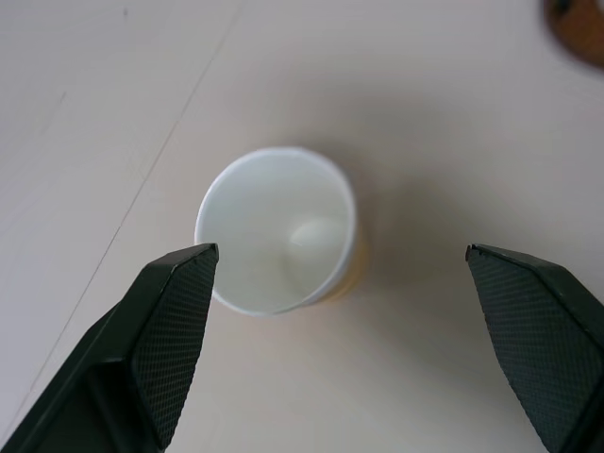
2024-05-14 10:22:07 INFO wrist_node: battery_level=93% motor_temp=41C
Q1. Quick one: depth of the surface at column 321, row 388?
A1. 22.1 centimetres.

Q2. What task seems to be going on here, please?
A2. Reaching to grasp a cup

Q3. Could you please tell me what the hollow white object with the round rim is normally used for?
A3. It is normally used for holding drinks.

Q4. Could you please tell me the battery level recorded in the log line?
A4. 93%

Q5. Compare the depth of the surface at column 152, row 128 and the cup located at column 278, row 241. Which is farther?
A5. The surface at column 152, row 128.

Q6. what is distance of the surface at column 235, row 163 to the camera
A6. 17.6 centimetres.

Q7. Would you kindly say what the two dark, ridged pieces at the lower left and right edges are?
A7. They are the fingers of a gripper.

